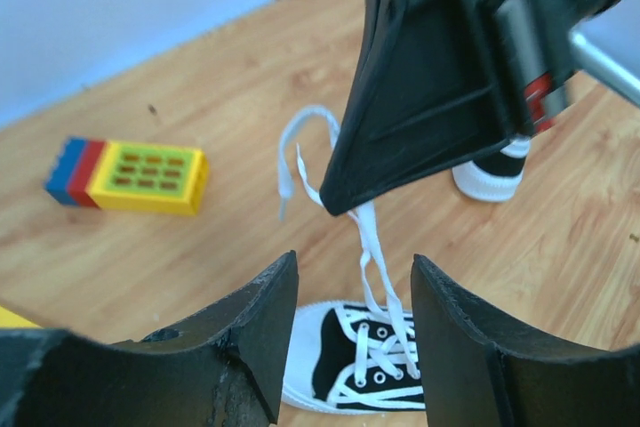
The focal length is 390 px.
<question>Printed on a clear overhead transparency and flipped over, which side of the shoe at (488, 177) would the yellow toy block at (150, 177) show up on, left or right?</question>
<answer>right</answer>
<question>In the camera's view, which direction should the gripper travel to reach the shoe, left or right?</question>
<answer>right</answer>
